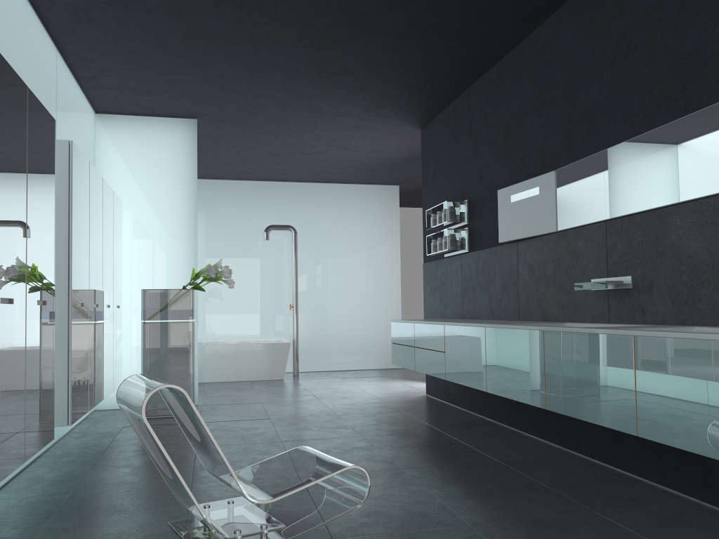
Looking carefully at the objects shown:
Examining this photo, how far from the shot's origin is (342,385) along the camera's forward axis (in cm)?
1001

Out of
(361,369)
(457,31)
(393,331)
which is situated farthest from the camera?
(361,369)

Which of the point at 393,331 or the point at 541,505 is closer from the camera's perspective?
the point at 541,505

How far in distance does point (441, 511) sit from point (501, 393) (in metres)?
1.36

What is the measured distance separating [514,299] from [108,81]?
4986 millimetres

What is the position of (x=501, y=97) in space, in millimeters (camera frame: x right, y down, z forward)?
(1473, -1927, 6450)

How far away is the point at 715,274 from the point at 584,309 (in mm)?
1363

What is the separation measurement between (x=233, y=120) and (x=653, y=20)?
5.57 metres

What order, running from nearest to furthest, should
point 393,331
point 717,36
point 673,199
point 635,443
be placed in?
point 717,36 < point 673,199 < point 635,443 < point 393,331

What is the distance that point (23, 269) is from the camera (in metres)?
3.59

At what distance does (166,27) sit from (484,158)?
3.48m

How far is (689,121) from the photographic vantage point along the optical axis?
3.85m

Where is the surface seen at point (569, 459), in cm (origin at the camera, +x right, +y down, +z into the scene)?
(167, 140, 496)

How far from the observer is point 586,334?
372 cm

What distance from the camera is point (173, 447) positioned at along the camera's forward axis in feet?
18.5

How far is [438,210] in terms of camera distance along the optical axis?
7.91m

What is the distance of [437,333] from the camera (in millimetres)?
6213

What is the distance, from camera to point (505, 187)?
6366mm

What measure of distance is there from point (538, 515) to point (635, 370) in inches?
40.8

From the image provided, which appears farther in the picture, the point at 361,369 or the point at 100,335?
the point at 361,369

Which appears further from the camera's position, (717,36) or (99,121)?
(99,121)

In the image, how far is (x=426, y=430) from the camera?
6.21 metres

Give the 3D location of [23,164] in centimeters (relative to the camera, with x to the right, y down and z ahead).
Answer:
(-194, -69, 360)
